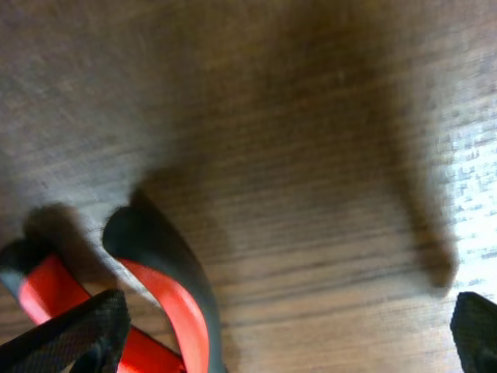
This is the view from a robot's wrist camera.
teleop check: sideways distance from claw to the red pliers at (x=142, y=241)? 0.036 m left.
